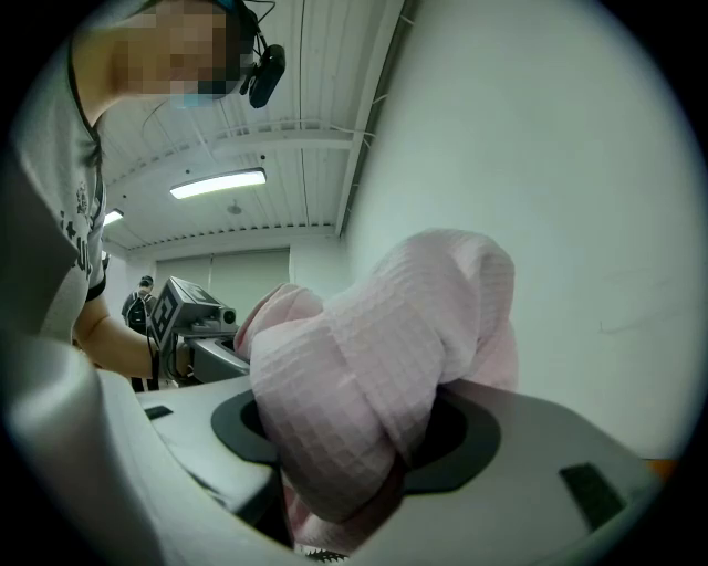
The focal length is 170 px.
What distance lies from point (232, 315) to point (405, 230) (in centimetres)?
103.8

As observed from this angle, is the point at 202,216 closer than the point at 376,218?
No

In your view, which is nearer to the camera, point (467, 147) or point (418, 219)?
point (467, 147)

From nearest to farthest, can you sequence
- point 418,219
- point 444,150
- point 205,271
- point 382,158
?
point 444,150 < point 418,219 < point 382,158 < point 205,271

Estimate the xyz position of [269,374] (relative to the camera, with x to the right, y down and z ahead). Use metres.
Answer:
(-0.036, 0.040, 0.062)

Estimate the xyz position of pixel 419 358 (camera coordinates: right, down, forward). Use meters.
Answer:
(0.027, 0.032, 0.061)

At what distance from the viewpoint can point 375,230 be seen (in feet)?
5.085

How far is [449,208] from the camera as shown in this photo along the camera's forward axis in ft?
2.034

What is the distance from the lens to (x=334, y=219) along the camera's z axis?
307.4cm

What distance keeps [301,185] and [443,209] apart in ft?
6.980

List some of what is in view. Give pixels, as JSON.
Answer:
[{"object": "cloth", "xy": [377, 387]}]

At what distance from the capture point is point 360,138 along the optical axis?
52.00 inches

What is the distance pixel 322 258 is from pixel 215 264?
233.1 cm

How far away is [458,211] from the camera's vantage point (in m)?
0.572

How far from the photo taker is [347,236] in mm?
2836

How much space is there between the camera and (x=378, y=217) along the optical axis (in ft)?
4.750

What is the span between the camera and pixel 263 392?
60mm

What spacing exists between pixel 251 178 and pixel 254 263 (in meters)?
2.011
